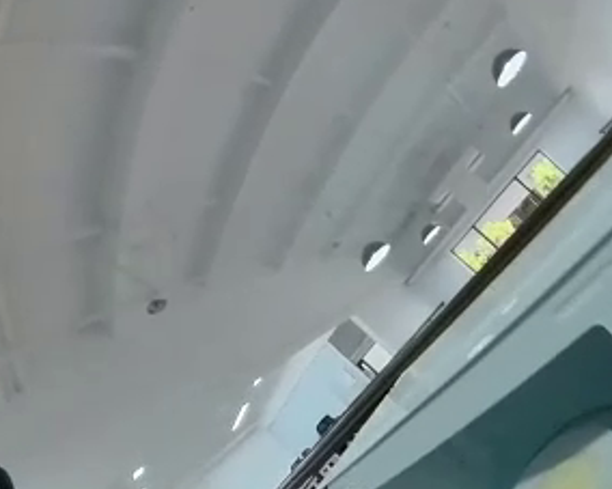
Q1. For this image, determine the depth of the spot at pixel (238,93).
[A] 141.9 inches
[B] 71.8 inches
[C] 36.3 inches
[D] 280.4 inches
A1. A

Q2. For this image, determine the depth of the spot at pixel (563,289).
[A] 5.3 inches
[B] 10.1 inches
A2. A

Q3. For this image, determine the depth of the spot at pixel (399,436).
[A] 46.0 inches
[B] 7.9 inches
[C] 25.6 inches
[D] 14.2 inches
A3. B

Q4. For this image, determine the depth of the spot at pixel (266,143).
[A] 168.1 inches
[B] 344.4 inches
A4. A

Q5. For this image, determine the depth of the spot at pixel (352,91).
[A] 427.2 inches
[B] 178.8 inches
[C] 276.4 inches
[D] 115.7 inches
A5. B

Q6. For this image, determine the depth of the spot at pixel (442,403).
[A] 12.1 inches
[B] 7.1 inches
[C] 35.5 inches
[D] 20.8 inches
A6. B

